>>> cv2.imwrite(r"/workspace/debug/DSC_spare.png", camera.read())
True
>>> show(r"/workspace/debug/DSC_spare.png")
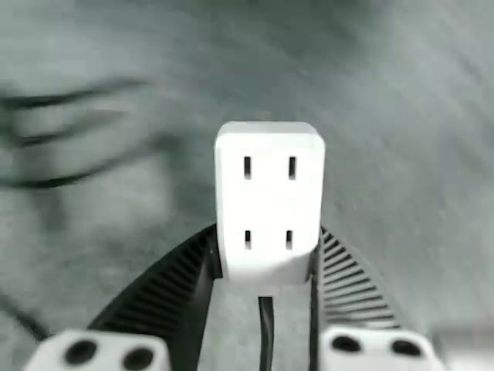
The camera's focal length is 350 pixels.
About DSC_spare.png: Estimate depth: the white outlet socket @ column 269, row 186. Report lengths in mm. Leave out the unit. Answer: 104
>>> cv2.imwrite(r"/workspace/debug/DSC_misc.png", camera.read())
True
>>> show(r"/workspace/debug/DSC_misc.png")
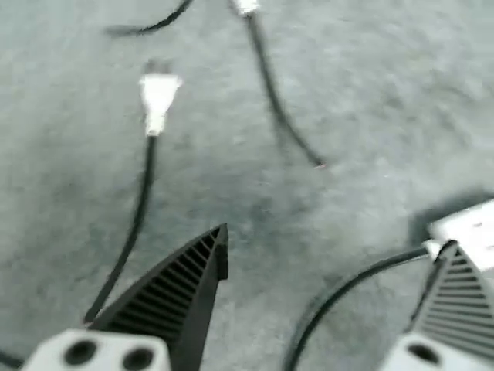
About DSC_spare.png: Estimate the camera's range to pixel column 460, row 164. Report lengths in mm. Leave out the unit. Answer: 140
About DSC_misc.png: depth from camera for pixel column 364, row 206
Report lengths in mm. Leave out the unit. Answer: 207
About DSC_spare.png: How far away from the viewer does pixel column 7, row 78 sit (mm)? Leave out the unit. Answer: 143
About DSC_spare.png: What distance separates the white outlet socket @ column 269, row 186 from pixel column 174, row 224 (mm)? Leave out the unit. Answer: 70
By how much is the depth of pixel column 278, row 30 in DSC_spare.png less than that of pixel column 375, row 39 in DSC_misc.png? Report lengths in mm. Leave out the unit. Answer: 98
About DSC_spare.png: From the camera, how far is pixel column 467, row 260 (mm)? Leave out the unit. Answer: 157
